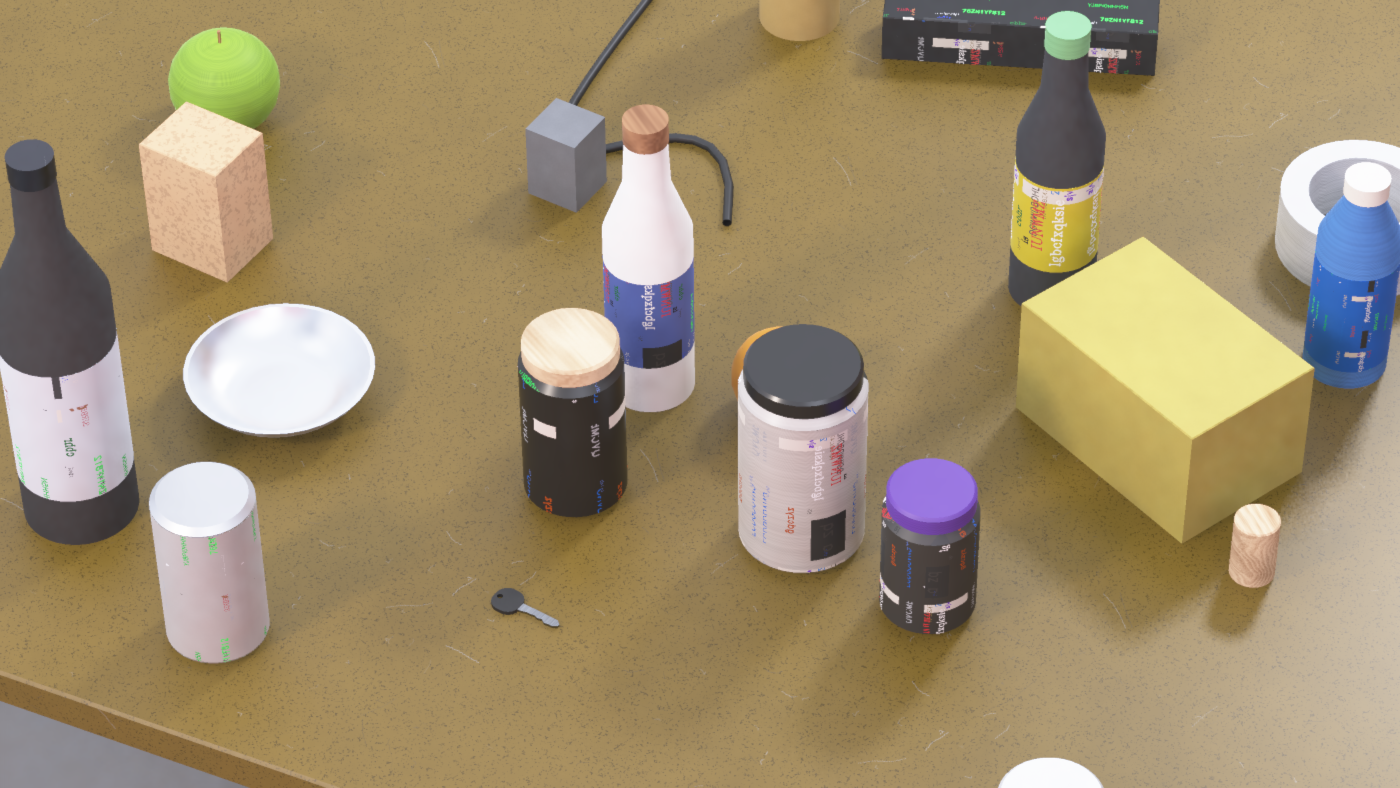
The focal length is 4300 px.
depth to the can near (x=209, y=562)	2.66 meters
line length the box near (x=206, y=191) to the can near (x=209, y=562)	0.37 meters
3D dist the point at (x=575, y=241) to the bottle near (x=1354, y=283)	0.55 meters
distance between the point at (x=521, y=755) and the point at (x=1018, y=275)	0.53 meters
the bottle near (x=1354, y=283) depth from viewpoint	2.84 meters
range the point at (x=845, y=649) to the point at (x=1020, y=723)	0.13 meters
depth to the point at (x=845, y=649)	2.73 meters
